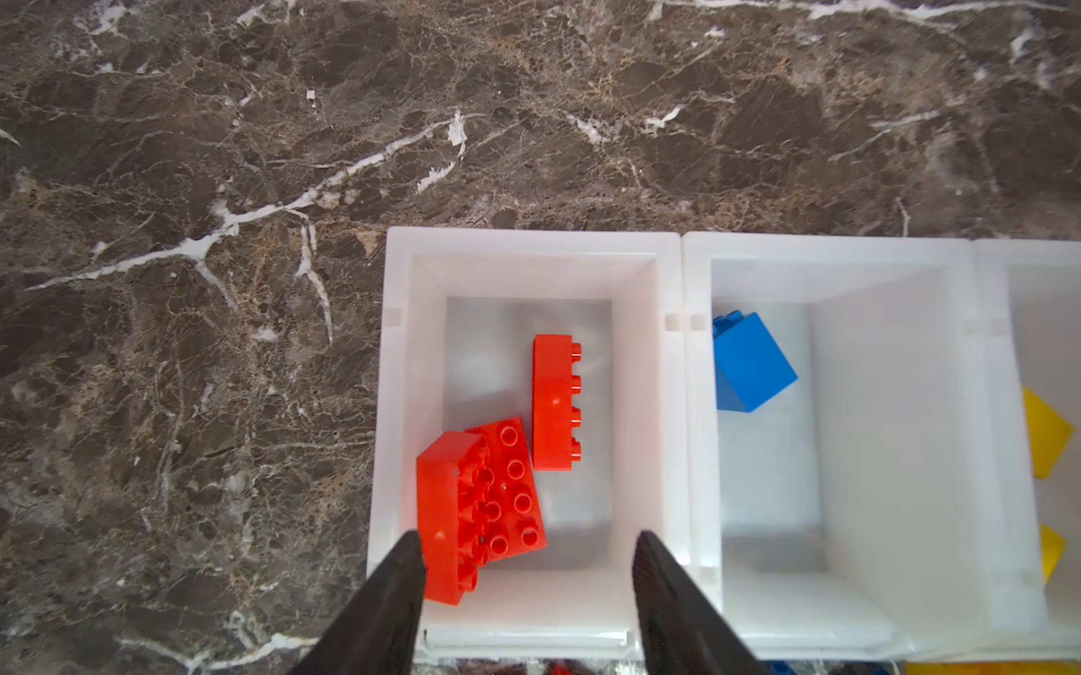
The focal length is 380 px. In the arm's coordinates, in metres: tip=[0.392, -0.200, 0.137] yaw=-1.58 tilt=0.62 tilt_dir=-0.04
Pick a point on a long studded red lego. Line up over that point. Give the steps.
Long studded red lego: pixel (557, 451)
Where the gripper would land: (519, 473)
Gap right in the image ≈ 0.019 m
Gap up in the image ≈ 0.012 m
Image right, in the arm's axes = (cos(yaw), sin(yaw)) = (cos(-1.58), sin(-1.58)) = (-0.009, -1.000)
Image up, in the arm's axes = (-sin(yaw), cos(yaw)) = (1.000, -0.009)
Move = gap right · image right + gap up · image up = 0.019 · (-0.009, -1.000) + 0.012 · (1.000, -0.009) = (0.012, -0.019) m
Goal = tip + move = (0.392, -0.200) + (0.012, -0.019) = (0.404, -0.219) m
Distance to move = √(0.012² + (-0.019)²) = 0.022 m
Lined up before the move (within 0.02 m)? 0.022 ≥ 0.02, so no
